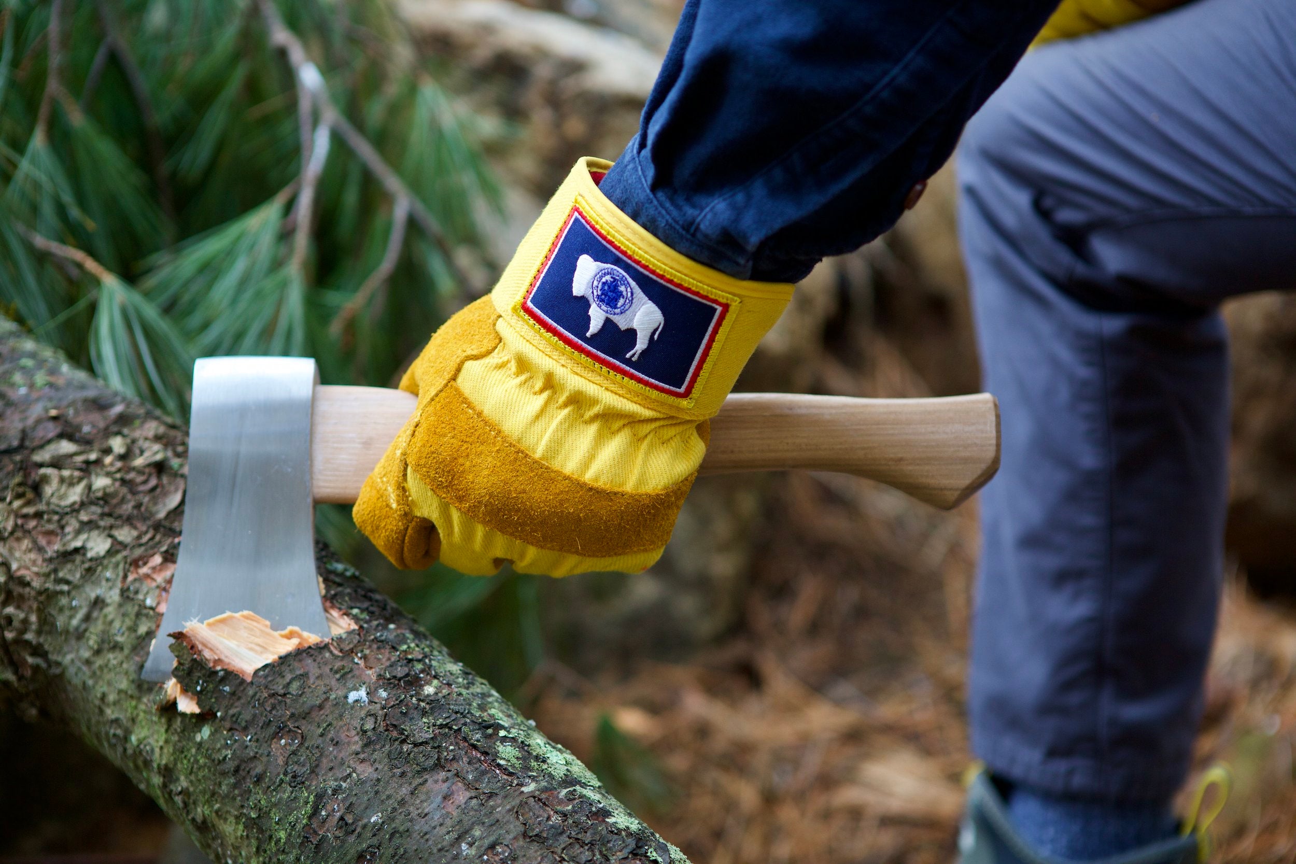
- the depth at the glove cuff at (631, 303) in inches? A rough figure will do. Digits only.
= 19
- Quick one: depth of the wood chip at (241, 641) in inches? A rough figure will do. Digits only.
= 19
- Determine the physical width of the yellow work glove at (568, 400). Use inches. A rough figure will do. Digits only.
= 5
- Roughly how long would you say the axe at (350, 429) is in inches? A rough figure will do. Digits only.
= 15
